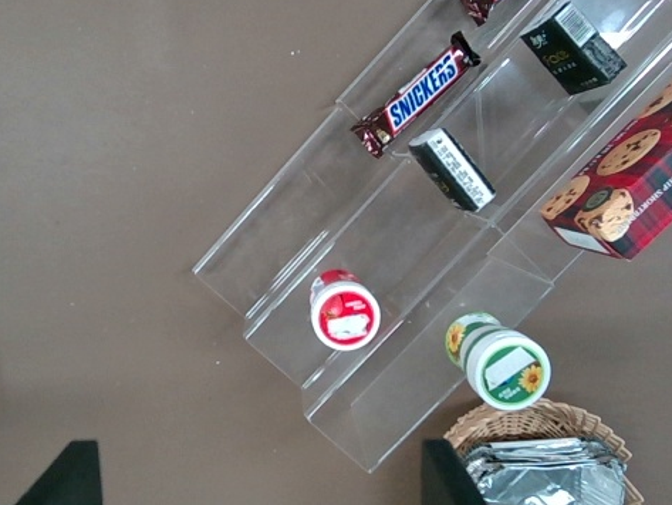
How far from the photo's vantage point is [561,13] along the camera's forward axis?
0.439m

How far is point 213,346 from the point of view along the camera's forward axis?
1.982 feet

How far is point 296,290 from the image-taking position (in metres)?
0.581

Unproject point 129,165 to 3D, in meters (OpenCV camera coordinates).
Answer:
(-0.211, -0.089, 0.566)

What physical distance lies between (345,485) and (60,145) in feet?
1.572

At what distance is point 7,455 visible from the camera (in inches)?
23.80

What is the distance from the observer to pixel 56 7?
21.11 inches

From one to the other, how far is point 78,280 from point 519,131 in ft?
1.592

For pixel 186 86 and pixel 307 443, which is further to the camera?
pixel 307 443

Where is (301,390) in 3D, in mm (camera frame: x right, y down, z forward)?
(-37, 149, 606)

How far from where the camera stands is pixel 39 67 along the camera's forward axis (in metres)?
0.543

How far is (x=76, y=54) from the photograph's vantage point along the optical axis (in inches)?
21.44

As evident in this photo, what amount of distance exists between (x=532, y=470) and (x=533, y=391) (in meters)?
0.260

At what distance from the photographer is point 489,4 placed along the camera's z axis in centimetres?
51.8

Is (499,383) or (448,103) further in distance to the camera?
(448,103)

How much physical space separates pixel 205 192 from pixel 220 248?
0.060 meters

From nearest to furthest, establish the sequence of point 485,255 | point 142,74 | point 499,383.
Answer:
point 499,383, point 485,255, point 142,74

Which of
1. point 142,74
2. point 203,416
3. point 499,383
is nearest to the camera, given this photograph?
point 499,383

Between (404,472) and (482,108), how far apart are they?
16.13 inches

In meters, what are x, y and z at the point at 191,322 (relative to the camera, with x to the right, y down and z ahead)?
(-0.156, 0.075, 0.598)

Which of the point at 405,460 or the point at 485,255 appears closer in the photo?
the point at 485,255

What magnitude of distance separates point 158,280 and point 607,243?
0.423m

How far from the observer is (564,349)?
2.078 ft
